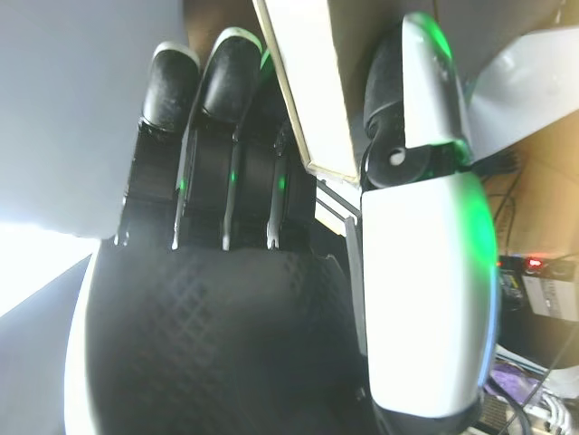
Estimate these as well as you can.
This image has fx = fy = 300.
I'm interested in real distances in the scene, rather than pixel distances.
The spot at pixel (x=502, y=62) and the spot at pixel (x=523, y=228) are 0.466 metres apart.
The spot at pixel (x=489, y=106) and the spot at pixel (x=501, y=372) are 0.904 metres apart.
The spot at pixel (x=552, y=211) and the spot at pixel (x=544, y=244) are 0.094 metres apart.
Along the camera's viewing axis, the spot at pixel (x=18, y=224) is 0.278 metres out.
The spot at pixel (x=489, y=106) is at a depth of 0.435 metres.
Looking through the camera, the spot at pixel (x=523, y=228) is about 0.709 metres away.
From the viewpoint of this photo, the spot at pixel (x=502, y=62) is 0.389 metres away.
From the lens, the spot at pixel (x=544, y=244) is about 0.657 metres away.
